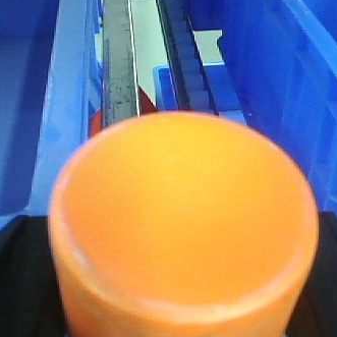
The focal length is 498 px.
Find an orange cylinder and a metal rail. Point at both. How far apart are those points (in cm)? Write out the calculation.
Orange cylinder: pixel (185, 227), depth ≈ 8.2 cm
Metal rail: pixel (119, 54), depth ≈ 54.3 cm
Offset in the image plane ≈ 8.8 cm
Depth offset = 54.3 − 8.2 = 46.1 cm
Straight-line distance = √(offset in the image plane² + depth offset²) = √(8.8² + 46.1²) = 46.9 cm
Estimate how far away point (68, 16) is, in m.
0.285
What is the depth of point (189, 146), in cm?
9.5
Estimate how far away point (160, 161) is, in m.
0.092
